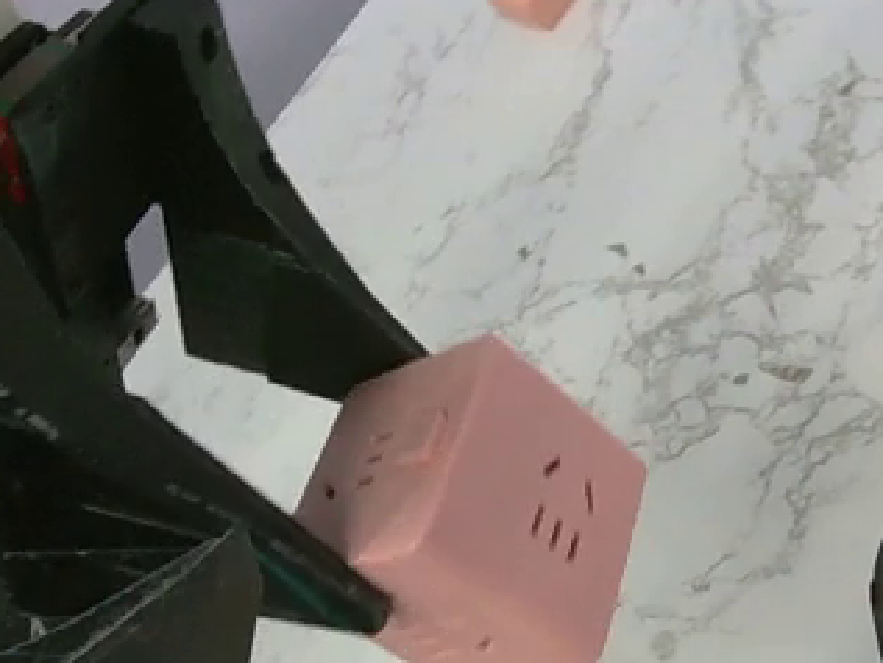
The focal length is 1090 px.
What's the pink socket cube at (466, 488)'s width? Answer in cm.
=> Something like 8.7 centimetres.
